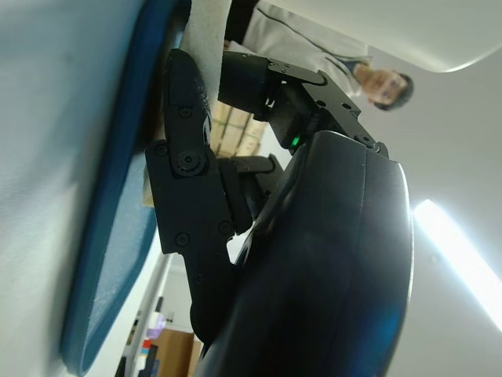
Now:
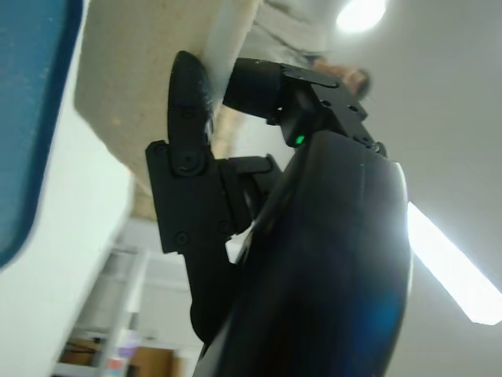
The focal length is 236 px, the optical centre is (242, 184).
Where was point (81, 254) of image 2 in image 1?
[154, 255]
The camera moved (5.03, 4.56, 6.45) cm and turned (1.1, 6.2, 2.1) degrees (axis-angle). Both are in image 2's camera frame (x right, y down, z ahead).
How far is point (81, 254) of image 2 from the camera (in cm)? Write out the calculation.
In image 1: (154, 255)
Lens distortion: small
Corrected for the turn = (154, 255) rotated by (-1.1, -6.2, -2.1) degrees = (126, 267)
Parallax in x = 126 - 81 = 45 px
Pixels from centre = 126 - 242 = -116 px
Depth = (focal length * move right - pixels from centre * move ahead) / parallax = (236 * 5.03 - (-116) * 6.45) / 45 = (1187.08 - (-748.2)) / 45 = 1935.28 / 45 = 43.0 cm
